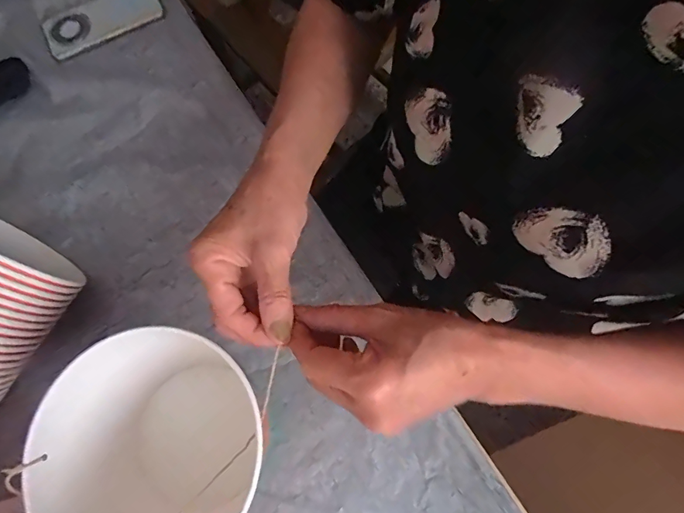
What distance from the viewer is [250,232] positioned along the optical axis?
0.268 meters

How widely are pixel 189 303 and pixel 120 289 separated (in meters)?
0.078

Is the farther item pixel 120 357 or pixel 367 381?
pixel 120 357

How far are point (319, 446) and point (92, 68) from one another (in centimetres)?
54.8

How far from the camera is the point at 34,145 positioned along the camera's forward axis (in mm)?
488

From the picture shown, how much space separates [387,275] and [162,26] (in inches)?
18.13

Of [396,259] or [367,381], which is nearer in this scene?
[367,381]

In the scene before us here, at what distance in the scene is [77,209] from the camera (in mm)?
462

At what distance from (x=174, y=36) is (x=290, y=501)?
586 mm

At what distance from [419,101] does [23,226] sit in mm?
449

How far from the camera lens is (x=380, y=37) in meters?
0.410

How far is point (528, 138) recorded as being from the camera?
0.751 ft

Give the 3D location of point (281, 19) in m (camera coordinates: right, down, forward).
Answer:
(-0.116, -0.447, 0.780)

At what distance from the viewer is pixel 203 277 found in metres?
0.269

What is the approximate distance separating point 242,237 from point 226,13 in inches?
25.84

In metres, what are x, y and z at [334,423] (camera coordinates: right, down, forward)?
(-0.007, 0.165, 0.392)

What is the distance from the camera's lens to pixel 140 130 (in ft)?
1.636

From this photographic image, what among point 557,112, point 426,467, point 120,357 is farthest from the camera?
point 426,467

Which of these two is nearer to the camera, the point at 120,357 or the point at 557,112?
the point at 557,112

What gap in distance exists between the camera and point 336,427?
392 mm

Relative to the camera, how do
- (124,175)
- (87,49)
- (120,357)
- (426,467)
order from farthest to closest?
(87,49), (124,175), (426,467), (120,357)

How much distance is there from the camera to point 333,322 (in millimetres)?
282

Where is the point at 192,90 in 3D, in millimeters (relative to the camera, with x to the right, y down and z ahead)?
(-191, -210, 515)
